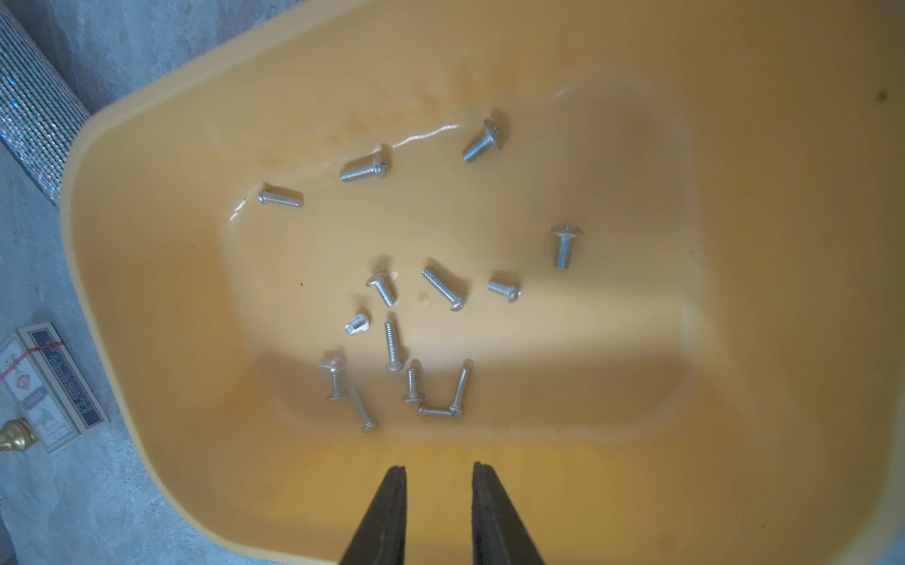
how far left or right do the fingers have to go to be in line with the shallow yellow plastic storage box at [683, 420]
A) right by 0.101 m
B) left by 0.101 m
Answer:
A)
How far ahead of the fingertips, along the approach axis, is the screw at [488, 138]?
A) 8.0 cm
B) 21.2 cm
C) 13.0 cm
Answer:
A)
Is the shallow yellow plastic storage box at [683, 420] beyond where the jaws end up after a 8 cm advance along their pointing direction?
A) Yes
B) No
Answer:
B)
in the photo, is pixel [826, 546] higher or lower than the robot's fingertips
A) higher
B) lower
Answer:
B)
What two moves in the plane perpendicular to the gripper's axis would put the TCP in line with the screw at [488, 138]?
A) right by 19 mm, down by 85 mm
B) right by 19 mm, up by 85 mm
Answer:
B)
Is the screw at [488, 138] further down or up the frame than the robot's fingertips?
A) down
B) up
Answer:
B)
